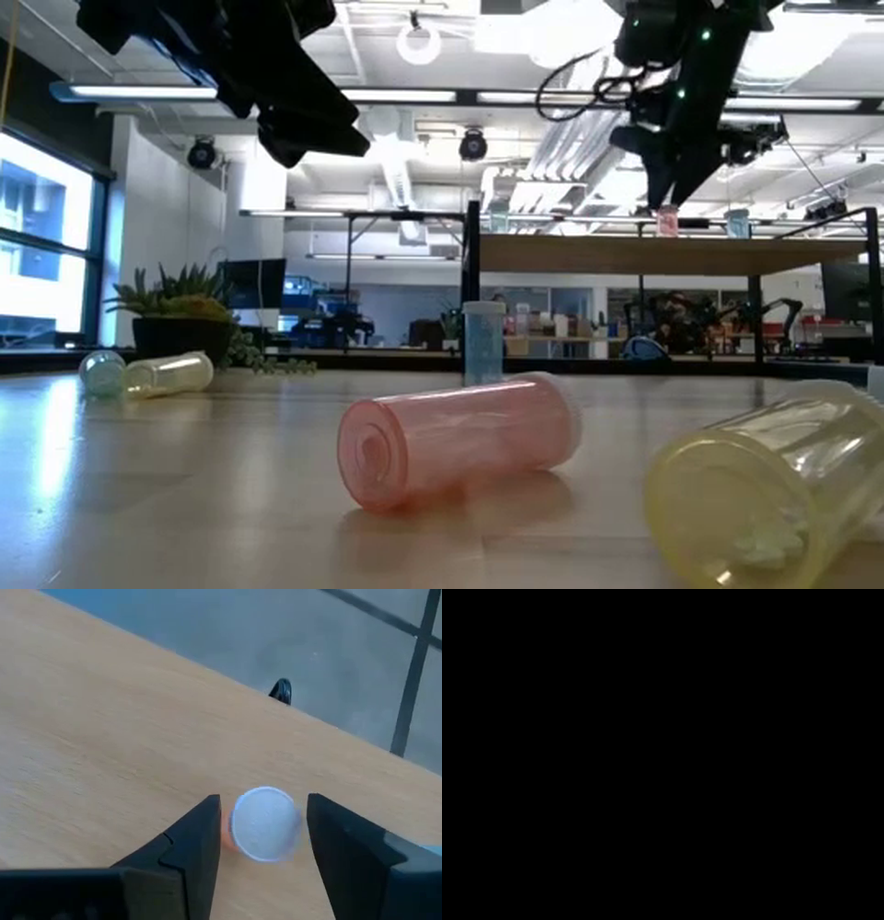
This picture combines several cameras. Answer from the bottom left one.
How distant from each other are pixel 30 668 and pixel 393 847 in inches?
7.51

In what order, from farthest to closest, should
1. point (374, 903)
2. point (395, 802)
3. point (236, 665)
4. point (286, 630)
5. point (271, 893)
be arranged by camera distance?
point (286, 630) → point (236, 665) → point (395, 802) → point (271, 893) → point (374, 903)

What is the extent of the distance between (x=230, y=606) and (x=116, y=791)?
141.2 centimetres

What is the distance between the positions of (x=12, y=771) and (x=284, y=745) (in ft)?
0.48

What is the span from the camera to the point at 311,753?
0.18 metres

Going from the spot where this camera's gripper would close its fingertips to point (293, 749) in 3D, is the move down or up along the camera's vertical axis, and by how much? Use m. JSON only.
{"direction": "up", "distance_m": 0.022}

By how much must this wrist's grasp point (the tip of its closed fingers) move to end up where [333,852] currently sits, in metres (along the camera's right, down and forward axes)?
(0.014, 0.009, -0.026)

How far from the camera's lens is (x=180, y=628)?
4.290 ft

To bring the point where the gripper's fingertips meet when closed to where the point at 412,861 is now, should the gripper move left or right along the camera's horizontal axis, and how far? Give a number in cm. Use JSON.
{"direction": "right", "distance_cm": 2.1}

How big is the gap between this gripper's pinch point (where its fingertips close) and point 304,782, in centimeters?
7.3

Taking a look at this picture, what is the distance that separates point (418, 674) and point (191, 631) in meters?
1.15

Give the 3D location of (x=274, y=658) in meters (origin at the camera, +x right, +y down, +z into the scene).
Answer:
(0.245, -0.435, 1.336)

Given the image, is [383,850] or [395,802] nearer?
[383,850]

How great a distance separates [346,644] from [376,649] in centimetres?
16.4

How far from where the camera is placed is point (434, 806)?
18.1cm

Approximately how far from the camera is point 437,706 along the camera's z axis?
1.41 metres

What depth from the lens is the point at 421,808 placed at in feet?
0.59

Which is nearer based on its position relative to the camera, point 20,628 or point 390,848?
point 390,848

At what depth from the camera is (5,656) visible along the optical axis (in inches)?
6.70

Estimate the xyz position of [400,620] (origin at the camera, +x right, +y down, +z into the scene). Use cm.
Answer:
(96.6, -72.0, 152.9)

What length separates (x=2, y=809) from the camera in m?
0.15

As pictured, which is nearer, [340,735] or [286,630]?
[340,735]

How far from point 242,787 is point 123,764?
66 millimetres

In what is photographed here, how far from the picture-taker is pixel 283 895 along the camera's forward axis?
156 millimetres

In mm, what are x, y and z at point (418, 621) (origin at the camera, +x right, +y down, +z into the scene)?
(1079, -728, 1548)

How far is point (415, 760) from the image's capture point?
1297 millimetres

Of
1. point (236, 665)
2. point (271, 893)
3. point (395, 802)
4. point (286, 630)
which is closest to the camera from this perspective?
point (271, 893)
